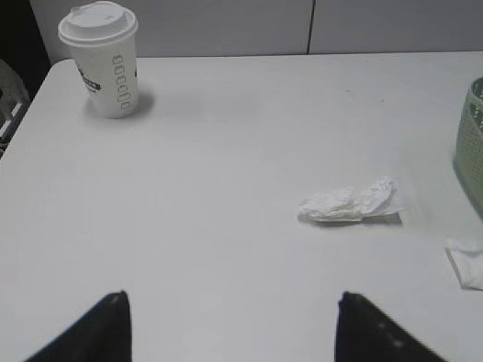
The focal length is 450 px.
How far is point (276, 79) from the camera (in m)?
0.653
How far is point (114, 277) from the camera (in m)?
0.418
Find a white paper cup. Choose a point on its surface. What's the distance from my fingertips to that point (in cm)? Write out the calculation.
Where the fingertips would meet: pixel (233, 329), depth: about 12.0 cm
White paper cup: pixel (98, 29), depth: about 49.4 cm
Forward = object depth - fingertip depth = 49.4 - 12.0 = 37.4 cm
Right of the fingertips: about -14.0 cm
Down from the fingertips: about -22.6 cm
Distance = sqrt(forward^2 + right^2 + down^2) = sqrt(37.4^2 + (-14.0)^2 + (-22.6)^2) = 45.9 cm
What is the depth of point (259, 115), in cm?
59.5
